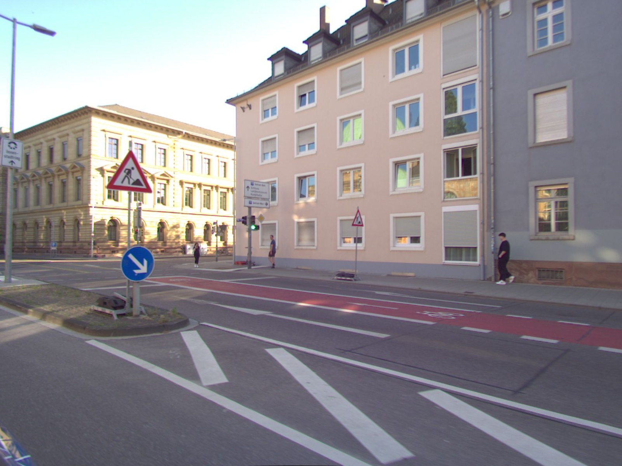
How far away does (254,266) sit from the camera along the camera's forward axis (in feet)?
78.6

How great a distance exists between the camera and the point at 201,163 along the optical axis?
5511 cm

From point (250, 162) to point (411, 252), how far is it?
508 inches

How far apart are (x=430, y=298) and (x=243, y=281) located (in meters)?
7.47

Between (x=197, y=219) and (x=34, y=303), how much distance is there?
4727 cm

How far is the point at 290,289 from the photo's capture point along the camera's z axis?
506 inches

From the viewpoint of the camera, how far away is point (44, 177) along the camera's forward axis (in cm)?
4792

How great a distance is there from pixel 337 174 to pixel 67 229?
1528 inches

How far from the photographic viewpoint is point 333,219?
69.1ft

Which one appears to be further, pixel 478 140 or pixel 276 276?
pixel 276 276

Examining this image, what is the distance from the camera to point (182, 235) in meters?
52.1

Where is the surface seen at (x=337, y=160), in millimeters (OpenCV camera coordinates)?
(1423, -3784, 20930)

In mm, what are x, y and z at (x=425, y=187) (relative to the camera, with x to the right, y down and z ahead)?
(5165, -2000, 17605)

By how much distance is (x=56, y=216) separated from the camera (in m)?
46.4

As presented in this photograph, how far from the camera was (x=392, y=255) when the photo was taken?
1868cm

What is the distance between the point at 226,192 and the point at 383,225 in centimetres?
4309

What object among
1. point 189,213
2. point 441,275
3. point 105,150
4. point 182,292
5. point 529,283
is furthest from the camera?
point 189,213

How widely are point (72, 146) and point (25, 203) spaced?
14.3 meters

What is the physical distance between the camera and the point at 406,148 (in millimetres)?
18307

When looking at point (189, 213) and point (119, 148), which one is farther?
point (189, 213)

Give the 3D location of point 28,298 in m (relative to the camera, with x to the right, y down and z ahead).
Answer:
(-6.40, 1.45, 8.59)

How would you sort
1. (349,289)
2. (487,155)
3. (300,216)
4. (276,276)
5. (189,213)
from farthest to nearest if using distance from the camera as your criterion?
(189,213) > (300,216) > (276,276) > (487,155) > (349,289)

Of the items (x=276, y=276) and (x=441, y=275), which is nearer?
(x=441, y=275)
